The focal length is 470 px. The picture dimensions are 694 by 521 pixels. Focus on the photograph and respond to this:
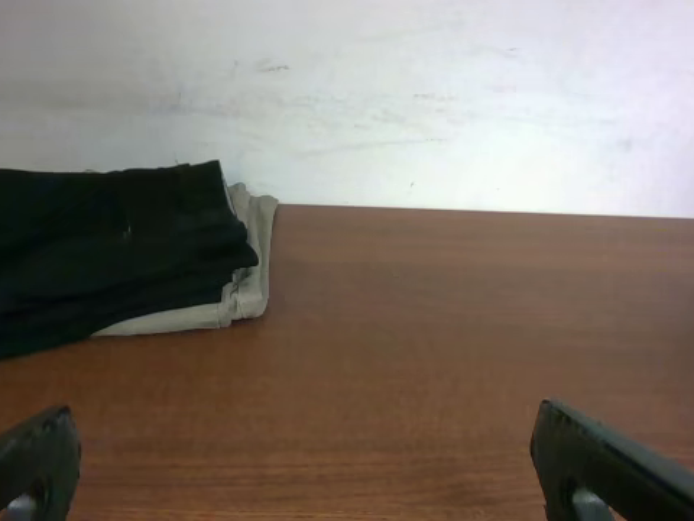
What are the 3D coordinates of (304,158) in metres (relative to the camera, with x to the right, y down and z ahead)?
(-0.058, -0.134, 0.619)

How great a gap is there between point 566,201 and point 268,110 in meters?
0.43

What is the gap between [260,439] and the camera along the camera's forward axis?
300mm

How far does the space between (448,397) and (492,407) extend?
0.03m

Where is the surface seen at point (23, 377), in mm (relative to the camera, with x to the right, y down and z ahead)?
(-240, 87, 327)

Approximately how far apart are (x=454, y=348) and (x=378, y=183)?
11.95 inches

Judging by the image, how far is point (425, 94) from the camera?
1.937ft

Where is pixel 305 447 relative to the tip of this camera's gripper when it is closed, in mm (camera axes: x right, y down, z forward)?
(-18, 86, 204)

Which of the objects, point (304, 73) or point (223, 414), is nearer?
point (223, 414)

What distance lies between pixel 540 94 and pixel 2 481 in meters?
0.65

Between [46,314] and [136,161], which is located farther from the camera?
[136,161]

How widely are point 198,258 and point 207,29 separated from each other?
300mm

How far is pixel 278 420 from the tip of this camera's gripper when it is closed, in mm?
237

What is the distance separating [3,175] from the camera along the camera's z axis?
0.49m

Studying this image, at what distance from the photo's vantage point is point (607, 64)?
58.9cm

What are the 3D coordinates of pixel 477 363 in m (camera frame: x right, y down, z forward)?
(0.105, 0.084, 0.388)

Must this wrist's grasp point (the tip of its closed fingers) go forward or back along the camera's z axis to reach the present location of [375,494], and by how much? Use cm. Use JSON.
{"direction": "forward", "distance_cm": 18.2}

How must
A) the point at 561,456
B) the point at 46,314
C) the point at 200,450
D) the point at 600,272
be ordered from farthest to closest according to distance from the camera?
the point at 600,272, the point at 46,314, the point at 200,450, the point at 561,456

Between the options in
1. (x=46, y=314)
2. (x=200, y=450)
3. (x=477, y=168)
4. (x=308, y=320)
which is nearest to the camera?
(x=200, y=450)

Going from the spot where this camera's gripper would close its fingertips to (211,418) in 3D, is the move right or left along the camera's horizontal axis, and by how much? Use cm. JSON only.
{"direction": "left", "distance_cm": 8.3}

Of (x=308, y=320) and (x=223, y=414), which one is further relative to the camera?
(x=308, y=320)

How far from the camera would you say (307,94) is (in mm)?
579

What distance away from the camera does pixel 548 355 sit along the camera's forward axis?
0.41m

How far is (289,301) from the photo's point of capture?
0.44 metres

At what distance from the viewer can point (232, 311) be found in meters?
0.39

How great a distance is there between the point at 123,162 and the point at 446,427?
51.9 centimetres

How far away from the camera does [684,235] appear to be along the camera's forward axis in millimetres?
647
